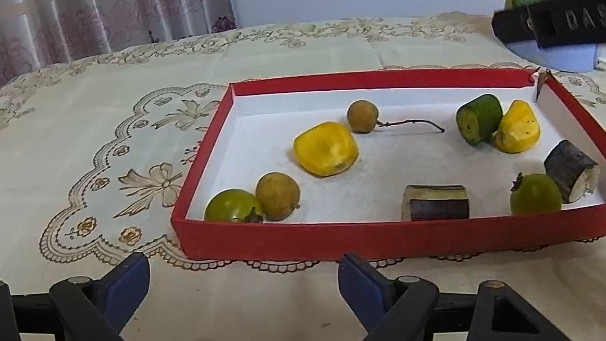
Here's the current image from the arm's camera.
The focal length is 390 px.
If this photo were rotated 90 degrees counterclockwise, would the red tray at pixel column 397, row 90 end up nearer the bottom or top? Top
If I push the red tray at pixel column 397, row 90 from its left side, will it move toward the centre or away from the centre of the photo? Away from the centre
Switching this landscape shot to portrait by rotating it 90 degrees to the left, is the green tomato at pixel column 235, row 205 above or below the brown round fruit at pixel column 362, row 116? Below
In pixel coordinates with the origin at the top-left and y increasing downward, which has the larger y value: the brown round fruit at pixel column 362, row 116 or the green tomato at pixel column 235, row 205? The green tomato
